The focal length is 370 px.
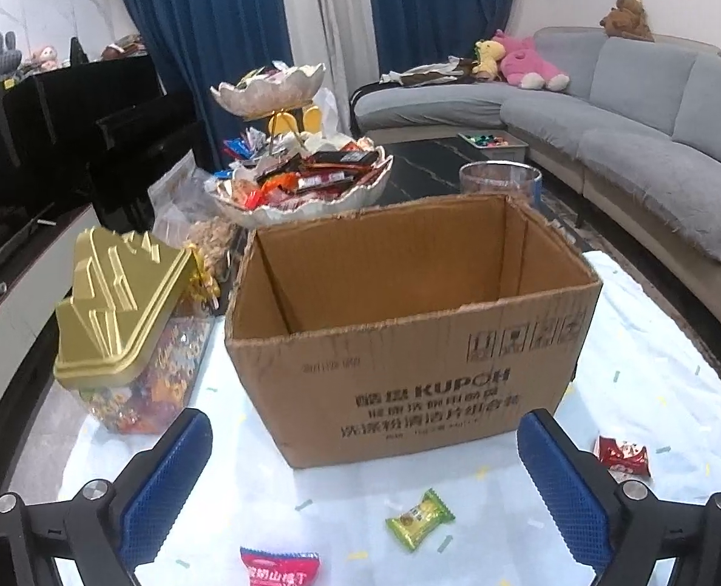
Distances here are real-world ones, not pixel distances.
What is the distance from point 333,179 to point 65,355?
0.397 meters

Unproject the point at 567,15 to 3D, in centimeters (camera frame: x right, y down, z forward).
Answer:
(144.3, -198.4, 178.5)

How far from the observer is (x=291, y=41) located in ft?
6.711

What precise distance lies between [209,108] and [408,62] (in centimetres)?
141.5

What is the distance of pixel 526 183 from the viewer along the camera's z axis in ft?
1.159

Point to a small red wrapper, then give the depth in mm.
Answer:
(621,455), 223 mm

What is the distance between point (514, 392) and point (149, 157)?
2.046 metres

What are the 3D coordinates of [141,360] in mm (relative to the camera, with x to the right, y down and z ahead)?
(-193, 58, 284)

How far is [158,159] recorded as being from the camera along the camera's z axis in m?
1.697

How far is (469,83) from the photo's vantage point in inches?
75.75

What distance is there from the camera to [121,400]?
291mm

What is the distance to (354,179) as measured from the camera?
0.507 metres

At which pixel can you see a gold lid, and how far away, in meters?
(123, 306), 0.305 meters

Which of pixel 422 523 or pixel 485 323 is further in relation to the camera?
pixel 422 523

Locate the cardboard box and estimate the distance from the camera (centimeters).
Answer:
(405,343), 20.1 centimeters

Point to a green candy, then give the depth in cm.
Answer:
[420, 518], 22.7 cm

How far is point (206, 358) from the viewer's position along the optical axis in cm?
40.9

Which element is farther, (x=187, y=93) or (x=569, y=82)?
(x=187, y=93)

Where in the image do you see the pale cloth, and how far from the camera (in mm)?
(345,506), 254 mm

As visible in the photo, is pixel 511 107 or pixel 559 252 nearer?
pixel 559 252

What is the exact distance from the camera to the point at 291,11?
1921mm

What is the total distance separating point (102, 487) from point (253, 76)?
626mm
